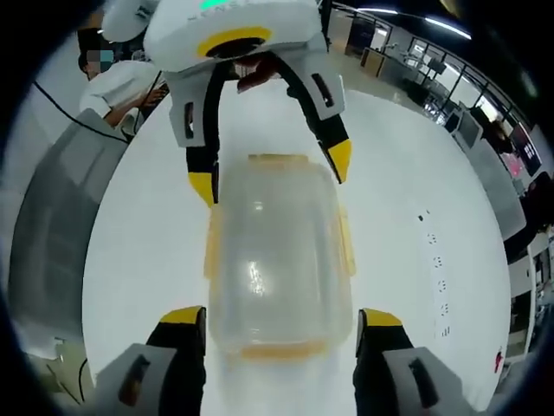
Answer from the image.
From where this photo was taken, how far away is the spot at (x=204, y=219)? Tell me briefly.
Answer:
Depth: 22.5 centimetres.
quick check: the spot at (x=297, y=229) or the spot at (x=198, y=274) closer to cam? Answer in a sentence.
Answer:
I'd say the spot at (x=198, y=274).
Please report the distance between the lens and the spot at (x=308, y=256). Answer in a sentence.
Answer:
It's about 21.1 centimetres away.
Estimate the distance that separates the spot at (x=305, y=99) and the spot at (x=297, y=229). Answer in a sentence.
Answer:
They're about 15.6 centimetres apart.
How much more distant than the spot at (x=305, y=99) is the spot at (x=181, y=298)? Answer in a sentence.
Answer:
The spot at (x=181, y=298) sits 7.7 centimetres further back.
